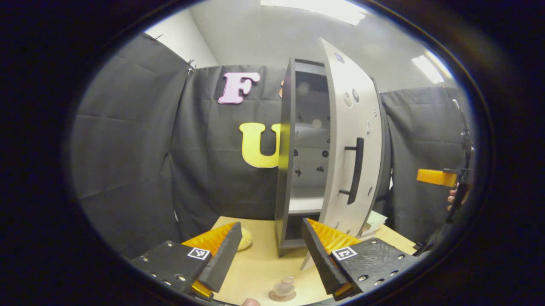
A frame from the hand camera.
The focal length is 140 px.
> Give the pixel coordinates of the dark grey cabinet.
column 286, row 170
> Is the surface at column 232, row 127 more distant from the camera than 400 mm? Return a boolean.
True
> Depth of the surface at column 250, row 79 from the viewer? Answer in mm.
907
